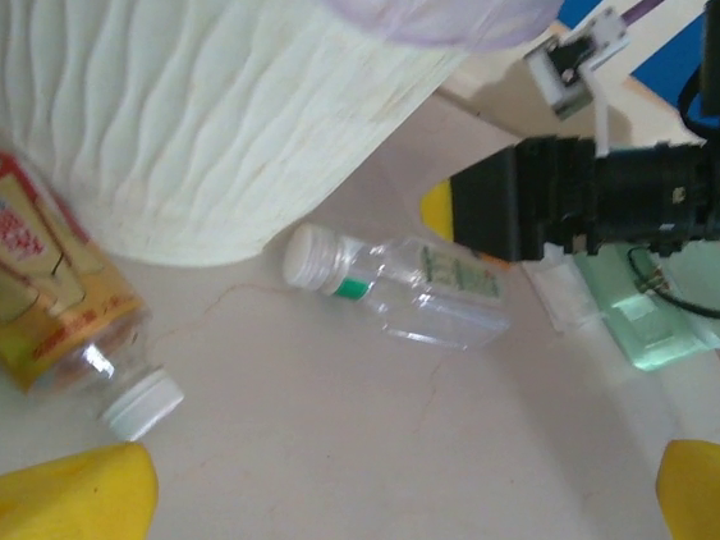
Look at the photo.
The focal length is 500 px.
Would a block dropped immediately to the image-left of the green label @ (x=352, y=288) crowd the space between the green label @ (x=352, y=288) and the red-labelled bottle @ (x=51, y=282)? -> yes
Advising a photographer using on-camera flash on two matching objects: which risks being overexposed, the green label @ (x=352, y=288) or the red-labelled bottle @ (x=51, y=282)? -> the red-labelled bottle
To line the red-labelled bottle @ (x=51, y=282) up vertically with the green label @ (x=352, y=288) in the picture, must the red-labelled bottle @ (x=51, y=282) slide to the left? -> no
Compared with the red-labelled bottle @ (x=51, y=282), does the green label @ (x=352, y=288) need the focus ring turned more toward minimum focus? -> no
